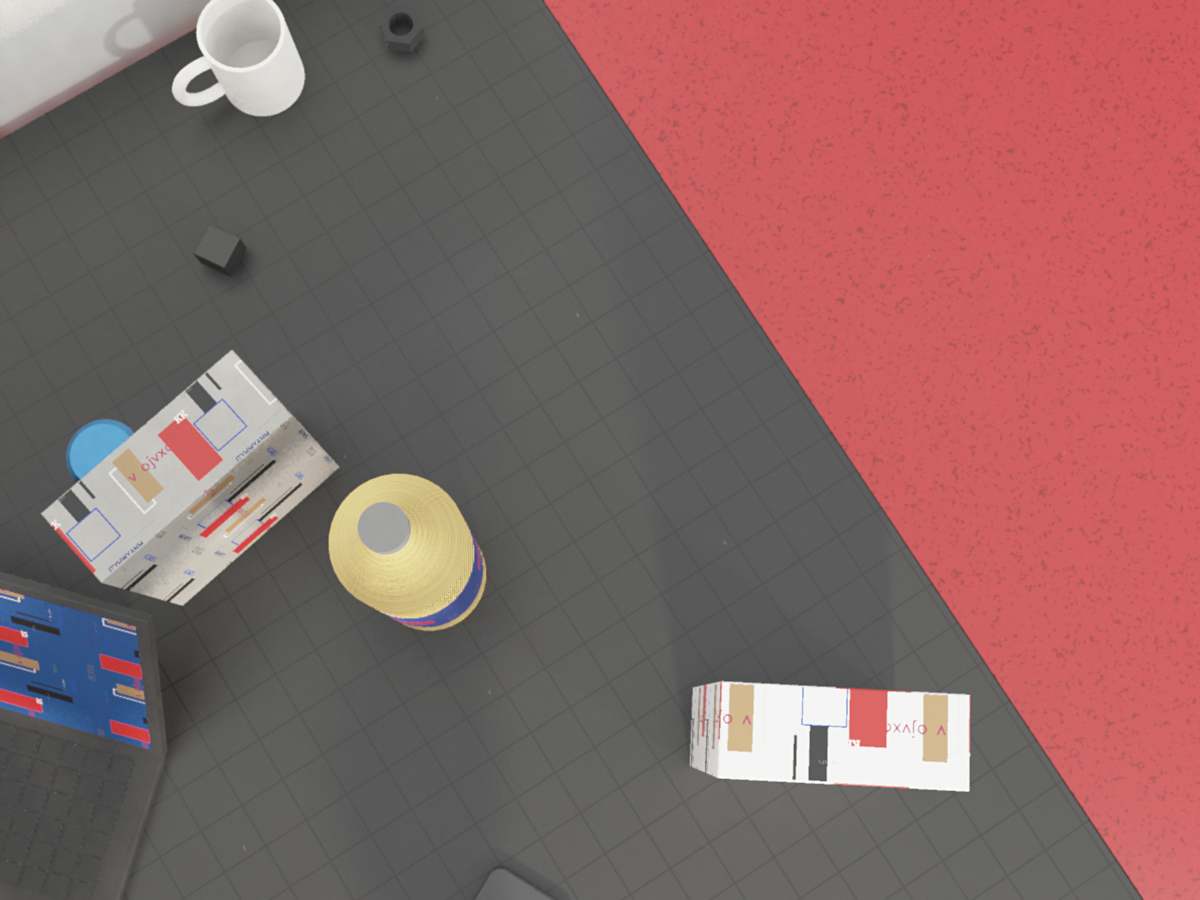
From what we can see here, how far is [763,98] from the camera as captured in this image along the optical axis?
7.343ft

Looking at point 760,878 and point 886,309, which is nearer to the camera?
point 760,878

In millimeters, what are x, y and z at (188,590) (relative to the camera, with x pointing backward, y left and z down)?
(-1175, 316, 108)

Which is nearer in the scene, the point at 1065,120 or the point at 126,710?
the point at 126,710

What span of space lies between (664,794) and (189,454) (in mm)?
450

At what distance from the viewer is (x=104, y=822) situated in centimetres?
115.7

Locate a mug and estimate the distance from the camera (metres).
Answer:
[245,46], 1.275 metres

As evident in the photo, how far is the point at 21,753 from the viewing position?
1166 mm

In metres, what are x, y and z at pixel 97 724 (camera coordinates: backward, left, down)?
(-1.149, 0.378, 0.206)

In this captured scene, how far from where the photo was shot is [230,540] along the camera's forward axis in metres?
1.15

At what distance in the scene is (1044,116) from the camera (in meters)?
2.24

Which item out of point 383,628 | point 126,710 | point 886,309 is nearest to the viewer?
point 126,710

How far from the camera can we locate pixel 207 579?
119.1cm

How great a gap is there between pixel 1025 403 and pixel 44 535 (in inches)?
56.05

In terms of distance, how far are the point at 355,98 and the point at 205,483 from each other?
0.42 meters

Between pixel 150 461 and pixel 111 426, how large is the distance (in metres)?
0.10

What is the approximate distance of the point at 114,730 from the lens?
1150 millimetres

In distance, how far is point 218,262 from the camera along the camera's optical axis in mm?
1219
